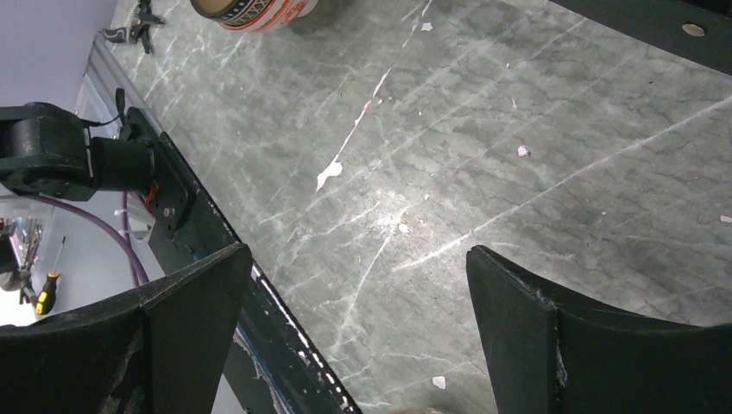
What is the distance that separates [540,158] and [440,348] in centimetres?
13.8

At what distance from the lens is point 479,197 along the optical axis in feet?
0.779

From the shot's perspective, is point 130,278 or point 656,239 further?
point 130,278

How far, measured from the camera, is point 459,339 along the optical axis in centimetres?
24.4

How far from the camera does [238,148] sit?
1.247 ft

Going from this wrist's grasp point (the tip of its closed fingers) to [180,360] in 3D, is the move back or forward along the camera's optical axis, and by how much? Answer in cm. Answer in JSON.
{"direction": "back", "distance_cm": 5.3}

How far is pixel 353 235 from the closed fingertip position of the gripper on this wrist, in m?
0.146

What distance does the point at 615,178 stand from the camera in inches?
7.71

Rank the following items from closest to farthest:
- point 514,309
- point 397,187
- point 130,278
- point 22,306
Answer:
point 514,309
point 397,187
point 130,278
point 22,306

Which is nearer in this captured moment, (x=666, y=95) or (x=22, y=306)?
(x=666, y=95)

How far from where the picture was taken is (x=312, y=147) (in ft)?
1.056

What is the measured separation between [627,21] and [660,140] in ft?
0.197

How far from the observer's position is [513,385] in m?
0.100

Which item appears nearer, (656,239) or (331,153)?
(656,239)

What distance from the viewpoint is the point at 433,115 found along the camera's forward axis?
0.256 m

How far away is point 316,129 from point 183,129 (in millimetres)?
217

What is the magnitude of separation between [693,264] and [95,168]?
0.508 m

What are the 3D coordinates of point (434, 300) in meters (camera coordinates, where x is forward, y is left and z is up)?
(0.254, -0.042, -0.065)

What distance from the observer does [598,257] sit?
200mm

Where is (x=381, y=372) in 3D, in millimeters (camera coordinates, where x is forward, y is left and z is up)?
(278, -6, -124)

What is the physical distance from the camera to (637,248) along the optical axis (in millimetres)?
190

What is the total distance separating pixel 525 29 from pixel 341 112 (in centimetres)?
14.5

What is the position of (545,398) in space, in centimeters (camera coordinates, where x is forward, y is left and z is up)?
(8.2, -3.8, -4.3)

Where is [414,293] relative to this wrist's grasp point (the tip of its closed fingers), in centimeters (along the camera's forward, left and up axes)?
(11.4, -3.5, -4.3)

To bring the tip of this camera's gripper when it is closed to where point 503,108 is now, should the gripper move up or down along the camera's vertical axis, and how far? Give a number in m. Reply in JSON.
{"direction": "up", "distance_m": 0.078}

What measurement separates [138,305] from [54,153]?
0.376 meters

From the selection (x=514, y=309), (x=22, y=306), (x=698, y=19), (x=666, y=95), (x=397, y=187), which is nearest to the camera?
(x=514, y=309)
